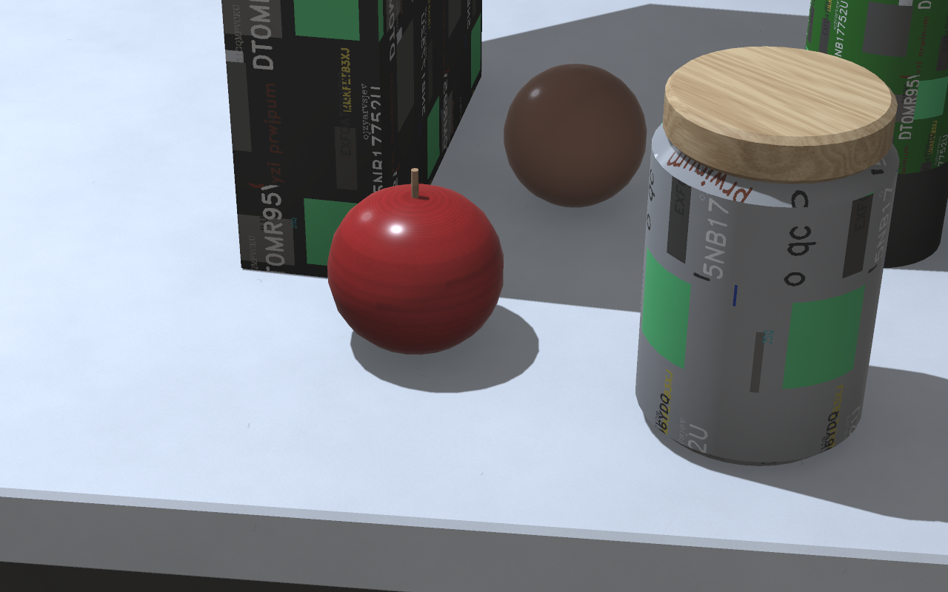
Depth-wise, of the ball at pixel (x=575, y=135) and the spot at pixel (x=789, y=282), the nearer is the spot at pixel (x=789, y=282).
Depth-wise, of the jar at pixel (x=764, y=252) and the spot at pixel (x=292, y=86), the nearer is the jar at pixel (x=764, y=252).
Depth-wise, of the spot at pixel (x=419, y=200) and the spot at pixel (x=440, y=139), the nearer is the spot at pixel (x=419, y=200).
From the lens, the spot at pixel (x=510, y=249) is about 66 centimetres away.
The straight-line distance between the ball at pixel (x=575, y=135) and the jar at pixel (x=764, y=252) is 17 centimetres.
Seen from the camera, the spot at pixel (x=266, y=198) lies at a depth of 63 centimetres.
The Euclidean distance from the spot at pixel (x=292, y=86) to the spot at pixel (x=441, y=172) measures 13 centimetres.
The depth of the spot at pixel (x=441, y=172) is 72 centimetres.
